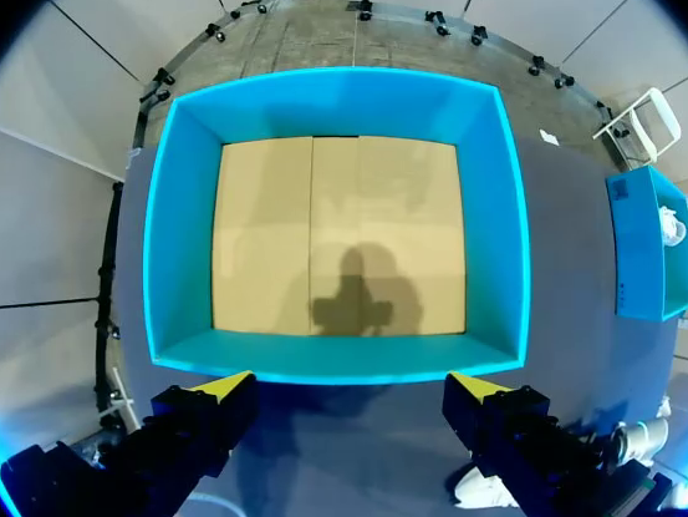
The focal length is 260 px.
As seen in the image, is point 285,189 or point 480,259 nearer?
point 480,259

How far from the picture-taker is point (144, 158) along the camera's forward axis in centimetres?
36.7

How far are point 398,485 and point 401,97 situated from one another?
0.574 metres

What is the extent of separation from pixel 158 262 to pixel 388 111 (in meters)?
0.314

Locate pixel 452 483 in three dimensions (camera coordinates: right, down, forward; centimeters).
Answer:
(19.4, 40.4, 31.3)

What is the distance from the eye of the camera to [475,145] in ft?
0.926

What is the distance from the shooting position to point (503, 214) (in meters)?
0.236

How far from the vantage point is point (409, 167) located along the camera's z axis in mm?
346

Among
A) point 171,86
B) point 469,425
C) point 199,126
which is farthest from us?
point 171,86

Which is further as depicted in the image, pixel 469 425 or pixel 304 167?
pixel 304 167

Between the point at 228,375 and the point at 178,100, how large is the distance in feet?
1.012

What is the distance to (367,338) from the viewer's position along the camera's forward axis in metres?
0.323

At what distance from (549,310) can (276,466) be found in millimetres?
525

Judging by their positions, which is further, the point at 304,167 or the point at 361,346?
the point at 304,167

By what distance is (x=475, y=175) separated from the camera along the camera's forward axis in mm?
294

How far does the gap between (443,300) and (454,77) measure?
0.919 ft

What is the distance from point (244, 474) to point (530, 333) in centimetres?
54.7

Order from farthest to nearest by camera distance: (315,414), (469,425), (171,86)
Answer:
(171,86) → (315,414) → (469,425)

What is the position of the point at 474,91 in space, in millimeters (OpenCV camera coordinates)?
(140, -187, 221)

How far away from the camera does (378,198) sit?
0.345 m

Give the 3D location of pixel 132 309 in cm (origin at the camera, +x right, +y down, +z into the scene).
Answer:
(-37.8, 8.2, 35.0)

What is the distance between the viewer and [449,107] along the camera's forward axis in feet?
0.857

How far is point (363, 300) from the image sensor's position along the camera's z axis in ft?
1.106
